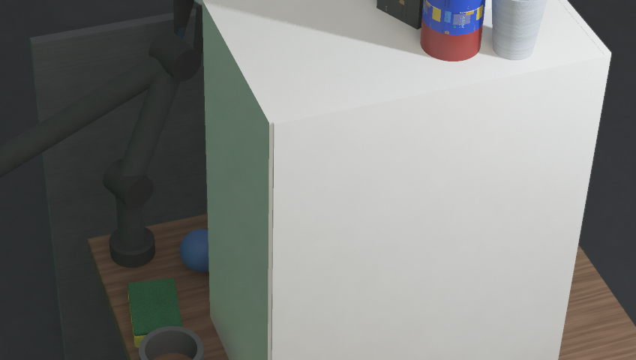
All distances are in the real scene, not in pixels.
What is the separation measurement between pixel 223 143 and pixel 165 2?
2.128m

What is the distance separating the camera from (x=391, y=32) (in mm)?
2054

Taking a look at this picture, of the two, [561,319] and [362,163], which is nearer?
[362,163]

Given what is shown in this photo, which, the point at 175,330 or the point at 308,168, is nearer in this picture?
the point at 308,168

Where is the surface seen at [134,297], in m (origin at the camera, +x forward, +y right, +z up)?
(2.457, -0.277, -0.177)

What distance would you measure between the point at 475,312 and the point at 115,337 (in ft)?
3.722

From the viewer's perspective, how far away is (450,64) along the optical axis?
6.581ft

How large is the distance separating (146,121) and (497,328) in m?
0.603

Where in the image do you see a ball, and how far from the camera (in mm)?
(196, 250), 2503 mm

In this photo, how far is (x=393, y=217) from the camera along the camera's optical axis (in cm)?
207.5

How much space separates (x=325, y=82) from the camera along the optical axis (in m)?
1.970

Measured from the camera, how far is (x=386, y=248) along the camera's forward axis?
210.7 cm

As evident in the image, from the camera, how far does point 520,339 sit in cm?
232.3

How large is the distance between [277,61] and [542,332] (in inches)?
24.28

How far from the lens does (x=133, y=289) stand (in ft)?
8.100

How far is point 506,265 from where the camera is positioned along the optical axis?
2.210 metres

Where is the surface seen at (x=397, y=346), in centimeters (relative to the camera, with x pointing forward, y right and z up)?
(223.7, 10.9, -22.9)

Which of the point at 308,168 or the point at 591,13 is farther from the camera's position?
the point at 591,13
